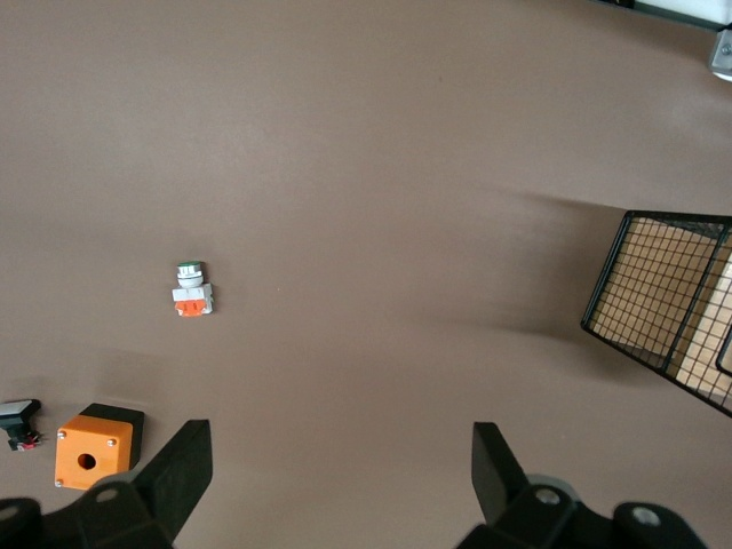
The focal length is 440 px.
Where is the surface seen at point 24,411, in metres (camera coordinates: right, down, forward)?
(-0.436, 0.166, 0.555)

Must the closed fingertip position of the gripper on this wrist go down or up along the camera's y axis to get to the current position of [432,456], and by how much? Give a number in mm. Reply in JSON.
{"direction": "down", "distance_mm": 179}

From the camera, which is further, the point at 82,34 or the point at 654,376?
the point at 654,376

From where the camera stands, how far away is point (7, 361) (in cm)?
56.2

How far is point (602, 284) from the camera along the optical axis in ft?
1.820

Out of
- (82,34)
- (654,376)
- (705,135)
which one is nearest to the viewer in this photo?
(82,34)

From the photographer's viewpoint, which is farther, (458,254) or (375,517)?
(375,517)

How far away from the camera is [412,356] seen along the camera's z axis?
57.2cm

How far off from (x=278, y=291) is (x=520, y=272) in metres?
0.303

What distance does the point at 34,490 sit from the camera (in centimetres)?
60.0

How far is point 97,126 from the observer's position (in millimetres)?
507

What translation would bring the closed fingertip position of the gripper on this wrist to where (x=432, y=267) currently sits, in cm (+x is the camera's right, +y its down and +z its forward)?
(8.8, -7.7, 38.5)

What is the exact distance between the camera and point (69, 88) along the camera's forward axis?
1.636ft

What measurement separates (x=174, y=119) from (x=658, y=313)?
569 millimetres

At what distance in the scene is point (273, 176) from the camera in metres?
0.523

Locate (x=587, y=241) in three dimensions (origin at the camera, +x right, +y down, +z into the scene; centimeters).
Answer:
(27.0, -4.7, 54.8)

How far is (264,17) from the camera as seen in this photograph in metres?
0.490

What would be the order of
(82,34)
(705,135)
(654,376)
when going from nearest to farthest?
(82,34) → (705,135) → (654,376)

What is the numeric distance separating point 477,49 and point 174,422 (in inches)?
23.50

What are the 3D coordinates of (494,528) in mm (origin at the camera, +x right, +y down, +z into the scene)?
(25, 49, 87)

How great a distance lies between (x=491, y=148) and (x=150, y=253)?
430 mm

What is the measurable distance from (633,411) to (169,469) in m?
0.640

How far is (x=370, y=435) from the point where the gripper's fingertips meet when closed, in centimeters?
45.3

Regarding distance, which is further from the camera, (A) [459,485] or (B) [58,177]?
(A) [459,485]

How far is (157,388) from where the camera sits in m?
0.573

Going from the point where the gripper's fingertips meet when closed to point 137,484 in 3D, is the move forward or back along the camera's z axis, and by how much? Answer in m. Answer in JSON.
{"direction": "back", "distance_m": 0.049}

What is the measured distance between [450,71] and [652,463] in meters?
0.589
